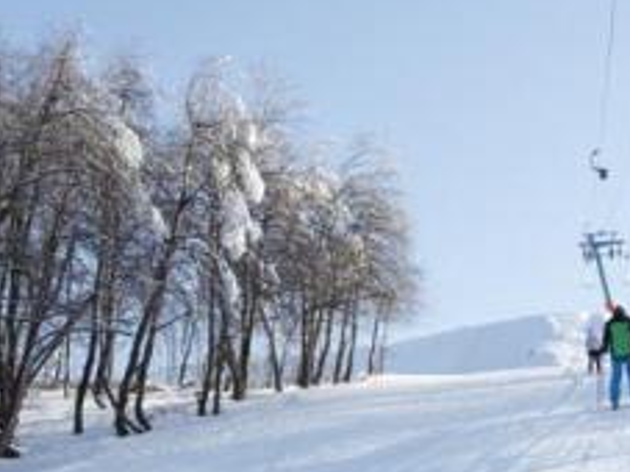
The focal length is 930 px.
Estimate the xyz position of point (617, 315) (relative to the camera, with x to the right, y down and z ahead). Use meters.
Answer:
(5.64, 1.47, 17.05)

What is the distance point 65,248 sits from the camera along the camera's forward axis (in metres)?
25.8

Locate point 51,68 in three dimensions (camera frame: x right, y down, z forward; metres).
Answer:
(-6.66, -4.26, 23.70)

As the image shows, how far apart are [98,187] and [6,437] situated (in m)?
6.96

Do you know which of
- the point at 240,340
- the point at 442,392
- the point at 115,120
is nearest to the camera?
the point at 115,120

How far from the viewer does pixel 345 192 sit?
45372 mm

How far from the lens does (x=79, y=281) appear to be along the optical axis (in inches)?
1017

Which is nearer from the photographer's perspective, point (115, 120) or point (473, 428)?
point (473, 428)

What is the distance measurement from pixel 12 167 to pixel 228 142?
24.6 ft

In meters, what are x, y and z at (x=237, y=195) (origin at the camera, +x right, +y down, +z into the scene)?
(-2.38, -1.24, 28.67)

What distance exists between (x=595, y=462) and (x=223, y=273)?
18.6 m

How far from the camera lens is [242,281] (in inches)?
1331

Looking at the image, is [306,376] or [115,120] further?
[306,376]

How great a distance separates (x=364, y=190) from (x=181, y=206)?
18740 millimetres

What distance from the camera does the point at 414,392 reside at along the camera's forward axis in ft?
106

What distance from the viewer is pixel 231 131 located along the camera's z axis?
2946 centimetres

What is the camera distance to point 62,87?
23.7 meters

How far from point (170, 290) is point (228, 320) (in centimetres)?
364

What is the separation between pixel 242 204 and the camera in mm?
28764

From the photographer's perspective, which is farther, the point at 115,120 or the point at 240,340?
the point at 240,340

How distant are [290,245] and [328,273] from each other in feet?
14.3

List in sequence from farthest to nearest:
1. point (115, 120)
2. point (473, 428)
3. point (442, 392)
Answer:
point (442, 392) > point (115, 120) > point (473, 428)

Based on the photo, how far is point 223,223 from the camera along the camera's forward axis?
2835cm
